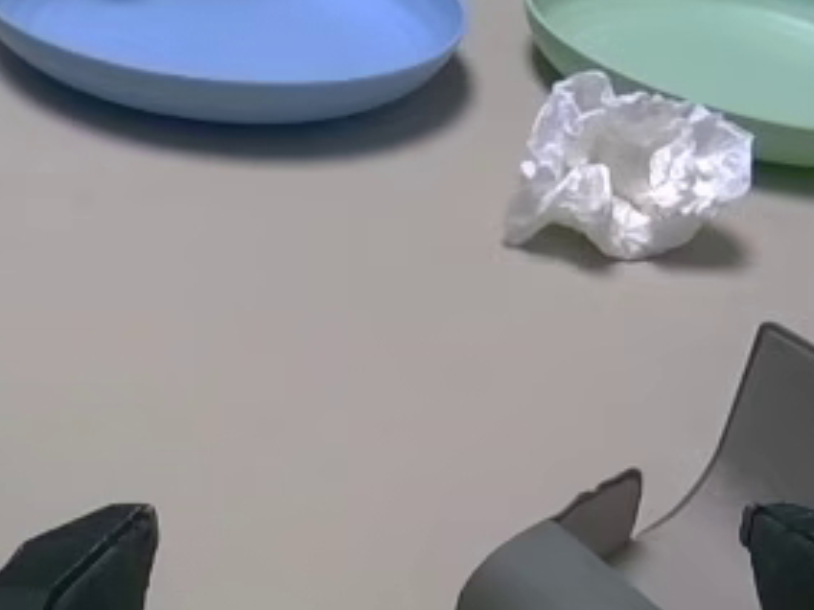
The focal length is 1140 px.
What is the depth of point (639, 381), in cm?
31.7
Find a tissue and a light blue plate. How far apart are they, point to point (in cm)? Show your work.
Tissue: at (625, 168), depth: about 37.0 cm
Light blue plate: at (286, 24), depth: about 47.9 cm
Offset in the image plane: about 14.5 cm
Depth offset = 47.9 - 37.0 = 10.9 cm
Straight-line distance = sqrt(offset in the image plane^2 + depth offset^2) = sqrt(14.5^2 + 10.9^2) = 18.1 cm
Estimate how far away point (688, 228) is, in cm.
36.2
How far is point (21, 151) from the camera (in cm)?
36.8
